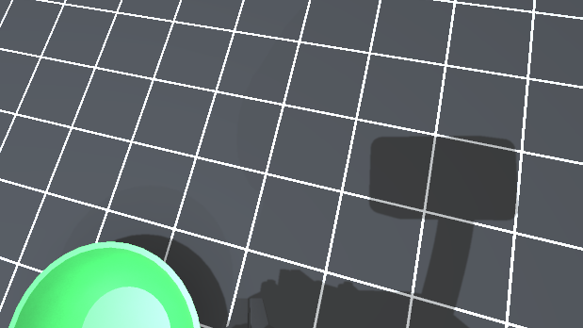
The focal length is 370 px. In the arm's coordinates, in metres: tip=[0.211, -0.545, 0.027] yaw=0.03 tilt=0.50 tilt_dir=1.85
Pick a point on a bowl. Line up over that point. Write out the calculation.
Bowl: at (98, 323)
Spot straight below the gripper: (262, 304)
Offset right in the picture: about -0.094 m
Offset up in the picture: about -0.011 m
Picture right, in the arm's axes = (cos(yaw), sin(yaw)) = (cos(0.03), sin(0.03)) = (1.000, 0.030)
Picture up, in the arm's axes = (-sin(yaw), cos(yaw)) = (-0.030, 1.000)
Move = offset right * picture right + offset up * picture up = -0.094 * (1.000, 0.030) + (-0.011) * (-0.030, 1.000) = (-0.094, -0.014) m
New position = tip + move = (0.211, -0.545) + (-0.094, -0.014) = (0.117, -0.559) m
Distance to move = sqrt((-0.094)^2 + (-0.014)^2) = 0.095 m
Lined up before the move (within 0.02 m)? 0.095 >= 0.02, so no
